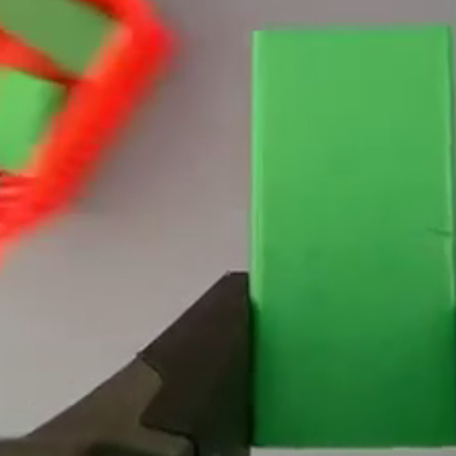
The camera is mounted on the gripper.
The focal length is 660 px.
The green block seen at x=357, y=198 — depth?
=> That's 9.7 centimetres.
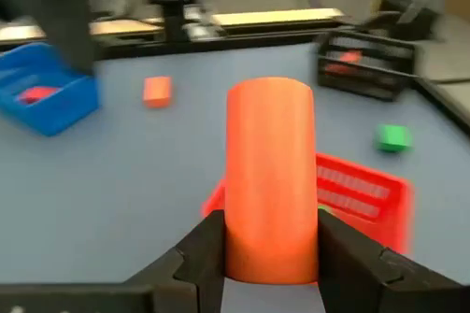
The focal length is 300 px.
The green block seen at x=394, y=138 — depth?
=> That's 35.9 centimetres.
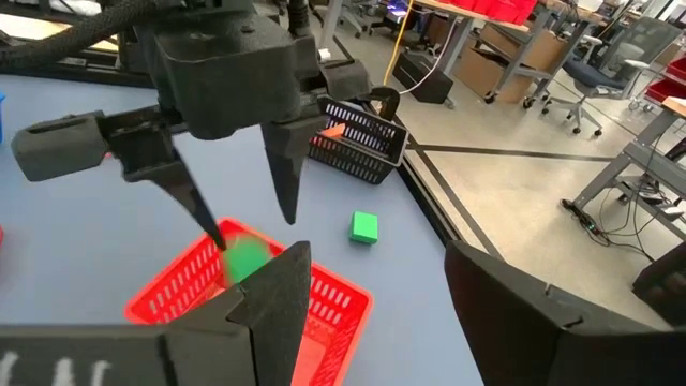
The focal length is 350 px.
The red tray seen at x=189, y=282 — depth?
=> That's 28.2 centimetres.
